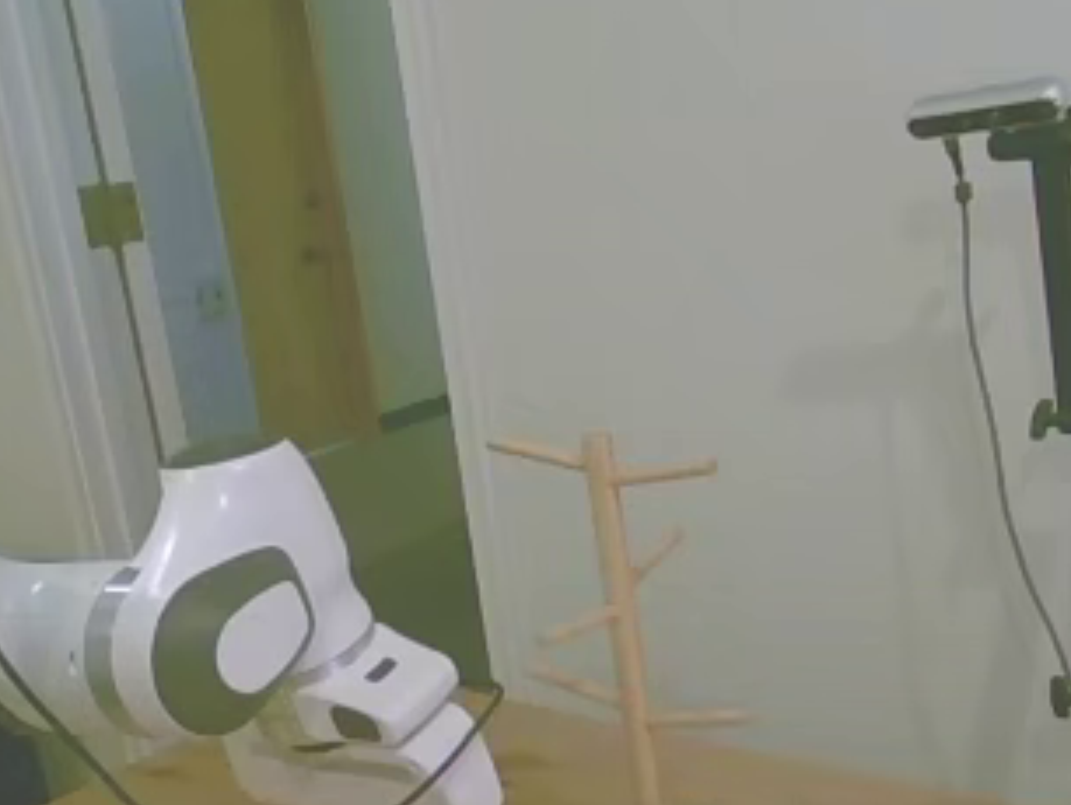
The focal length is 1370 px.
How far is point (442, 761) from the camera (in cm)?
77.0
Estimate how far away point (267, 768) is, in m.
0.874
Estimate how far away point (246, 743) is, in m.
0.874
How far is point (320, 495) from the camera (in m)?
0.770
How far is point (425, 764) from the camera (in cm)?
76.6
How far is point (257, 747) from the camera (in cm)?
87.4
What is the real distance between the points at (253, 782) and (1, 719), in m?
0.192
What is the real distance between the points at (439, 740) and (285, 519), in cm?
15.2
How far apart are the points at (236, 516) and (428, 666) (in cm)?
14.4
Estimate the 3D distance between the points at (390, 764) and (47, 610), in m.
0.213
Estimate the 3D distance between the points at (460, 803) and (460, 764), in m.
0.021
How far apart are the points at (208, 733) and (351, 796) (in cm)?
16.4
